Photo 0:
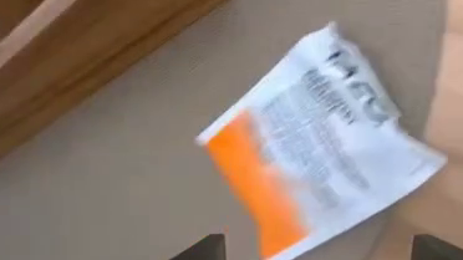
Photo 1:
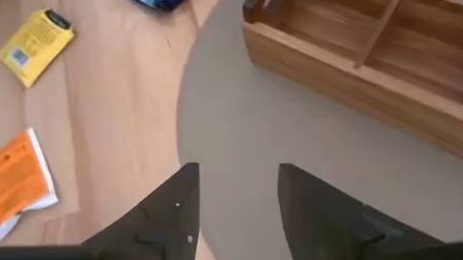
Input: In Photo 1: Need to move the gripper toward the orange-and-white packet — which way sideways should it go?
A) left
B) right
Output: A
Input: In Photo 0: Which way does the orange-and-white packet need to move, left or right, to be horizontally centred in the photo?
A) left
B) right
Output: A
